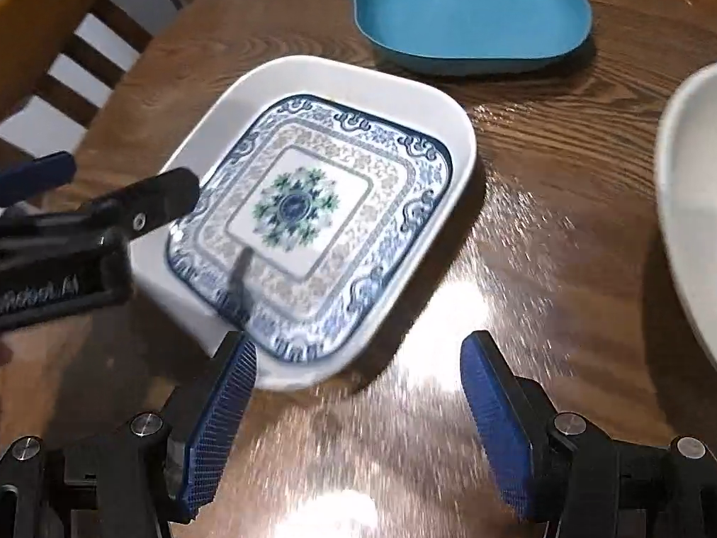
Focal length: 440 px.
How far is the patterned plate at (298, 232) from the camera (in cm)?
20.8
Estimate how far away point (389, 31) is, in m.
0.244
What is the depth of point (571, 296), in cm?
15.2
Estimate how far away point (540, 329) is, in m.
0.151
